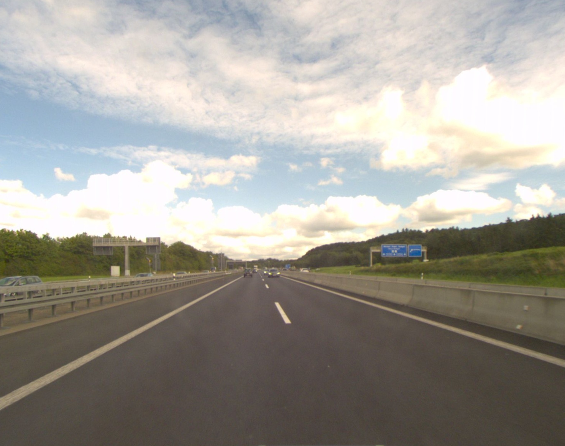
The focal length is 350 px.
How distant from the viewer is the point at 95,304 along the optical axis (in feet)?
56.1

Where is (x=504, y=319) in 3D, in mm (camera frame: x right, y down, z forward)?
(4921, 2182, 7866)

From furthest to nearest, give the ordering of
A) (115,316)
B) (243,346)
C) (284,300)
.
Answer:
(284,300), (115,316), (243,346)

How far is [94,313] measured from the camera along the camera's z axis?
1339 centimetres

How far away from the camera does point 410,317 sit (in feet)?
34.5

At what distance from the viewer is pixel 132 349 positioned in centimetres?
700

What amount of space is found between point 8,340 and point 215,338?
5359 millimetres

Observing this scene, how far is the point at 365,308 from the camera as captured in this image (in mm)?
13148

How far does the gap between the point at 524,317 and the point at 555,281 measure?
27558mm

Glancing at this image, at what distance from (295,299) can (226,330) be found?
8.43 meters

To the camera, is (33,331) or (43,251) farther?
(43,251)

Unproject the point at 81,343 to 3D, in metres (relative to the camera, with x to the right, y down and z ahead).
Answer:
(-4.83, 2.87, 7.75)

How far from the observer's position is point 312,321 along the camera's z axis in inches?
403

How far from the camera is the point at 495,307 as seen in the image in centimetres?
823

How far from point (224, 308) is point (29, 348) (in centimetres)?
758

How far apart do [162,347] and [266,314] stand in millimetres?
5564

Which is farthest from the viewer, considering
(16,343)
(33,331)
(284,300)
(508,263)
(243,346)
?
(508,263)

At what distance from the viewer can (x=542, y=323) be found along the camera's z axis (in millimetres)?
6857

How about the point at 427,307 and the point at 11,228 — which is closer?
the point at 427,307

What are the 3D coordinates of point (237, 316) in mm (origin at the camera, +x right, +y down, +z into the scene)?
(-1579, 3231, 11637)

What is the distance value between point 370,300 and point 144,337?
34.6ft

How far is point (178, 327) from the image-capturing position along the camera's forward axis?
975cm

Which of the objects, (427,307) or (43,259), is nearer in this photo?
(427,307)
